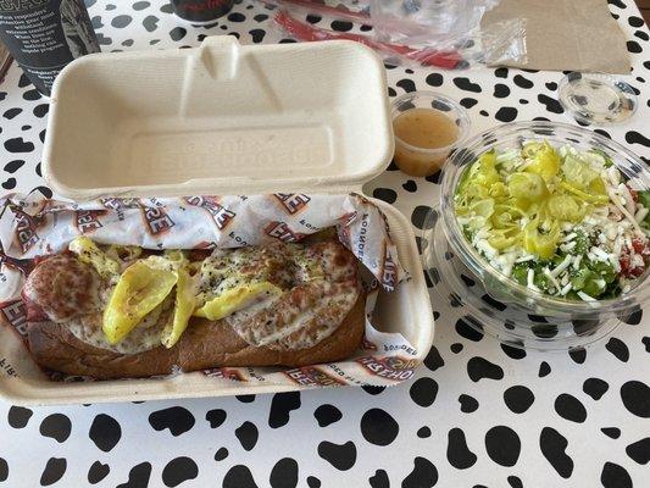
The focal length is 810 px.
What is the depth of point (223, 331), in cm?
43.6
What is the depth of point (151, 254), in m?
0.462
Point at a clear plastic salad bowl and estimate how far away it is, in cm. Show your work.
Position in the image: (504, 292)
Edges: (506, 126), (533, 348)
Span in the image = sqrt((533 - 506)^2 + (348 - 126)^2) = 224 px
True span: about 13.3 cm
Depth = focal length * true span / span in the image = 810 * 13.3 / 224 = 48.1 cm
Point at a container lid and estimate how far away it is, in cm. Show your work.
Position in the image: (218, 121)
Edges: (48, 131), (387, 111)
Span in the image = sqrt((387 - 48)^2 + (131 - 111)^2) = 340 px
True span: about 23.1 cm
Depth = focal length * true span / span in the image = 810 * 23.1 / 340 = 55.0 cm
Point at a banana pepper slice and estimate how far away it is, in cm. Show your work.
Position in the image: (235, 299)
Edges: (195, 315), (275, 286)
Span in the image = sqrt((275 - 195)^2 + (315 - 286)^2) = 85 px
True span: about 4.5 cm
Depth = focal length * true span / span in the image = 810 * 4.5 / 85 = 42.9 cm
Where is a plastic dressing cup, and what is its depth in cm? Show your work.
Position in the image: (426, 131)
Edges: (410, 175), (440, 94)
Span in the image = sqrt((440 - 410)^2 + (175 - 94)^2) = 86 px
True span: about 5.8 cm
Depth = focal length * true span / span in the image = 810 * 5.8 / 86 = 54.6 cm
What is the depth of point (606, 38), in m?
0.614
